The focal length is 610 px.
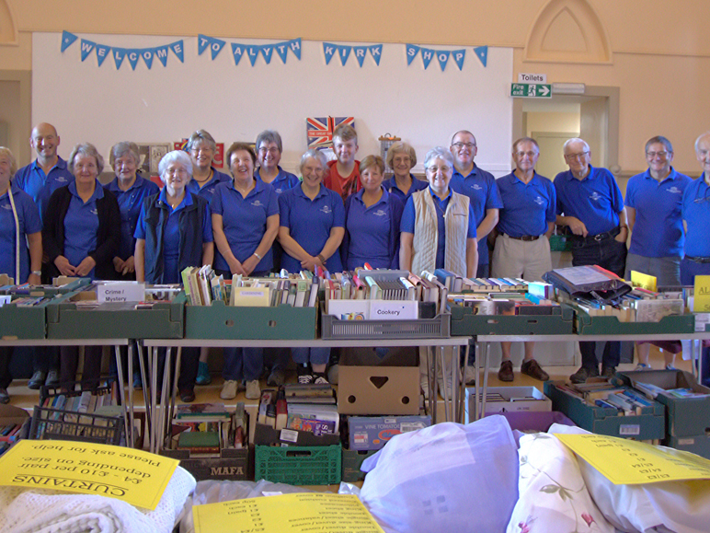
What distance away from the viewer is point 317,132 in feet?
18.3

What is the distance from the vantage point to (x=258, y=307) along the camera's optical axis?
2.37m

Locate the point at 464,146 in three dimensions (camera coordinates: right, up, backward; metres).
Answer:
(0.77, 0.83, -4.26)

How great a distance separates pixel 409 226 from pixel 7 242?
8.04ft

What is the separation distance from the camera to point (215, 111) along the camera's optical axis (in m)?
5.49

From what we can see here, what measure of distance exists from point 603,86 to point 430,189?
3.17 m

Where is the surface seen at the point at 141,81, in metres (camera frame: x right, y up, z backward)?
(-1.91, 1.65, -5.40)

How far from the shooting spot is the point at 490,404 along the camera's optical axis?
278cm

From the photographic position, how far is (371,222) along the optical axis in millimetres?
3921

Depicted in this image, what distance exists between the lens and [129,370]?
2.39m

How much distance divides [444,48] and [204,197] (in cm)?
297

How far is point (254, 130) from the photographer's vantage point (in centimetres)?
556

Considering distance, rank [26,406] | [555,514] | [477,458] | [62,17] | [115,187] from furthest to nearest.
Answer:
[62,17]
[115,187]
[26,406]
[477,458]
[555,514]

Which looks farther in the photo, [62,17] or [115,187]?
[62,17]

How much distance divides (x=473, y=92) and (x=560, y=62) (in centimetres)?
95

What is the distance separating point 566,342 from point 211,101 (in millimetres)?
3668

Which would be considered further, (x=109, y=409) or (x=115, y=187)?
(x=115, y=187)

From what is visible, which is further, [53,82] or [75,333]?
[53,82]

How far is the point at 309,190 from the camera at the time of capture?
399cm

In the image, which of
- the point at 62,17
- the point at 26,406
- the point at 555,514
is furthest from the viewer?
the point at 62,17

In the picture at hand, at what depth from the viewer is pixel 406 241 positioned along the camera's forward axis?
12.4 feet

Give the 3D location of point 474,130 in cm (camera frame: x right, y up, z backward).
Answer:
(112, 128, -576)

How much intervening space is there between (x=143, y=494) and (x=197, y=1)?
524 centimetres
